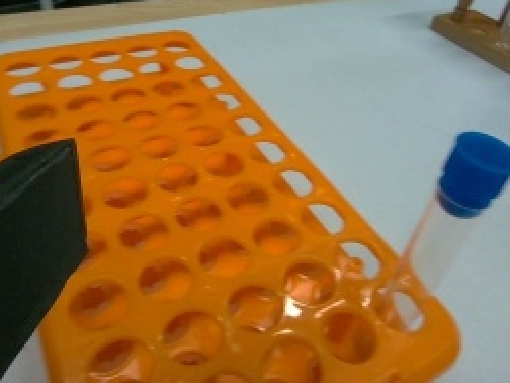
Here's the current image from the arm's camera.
length of the blue cap at (482, 163)	2.2 centimetres.
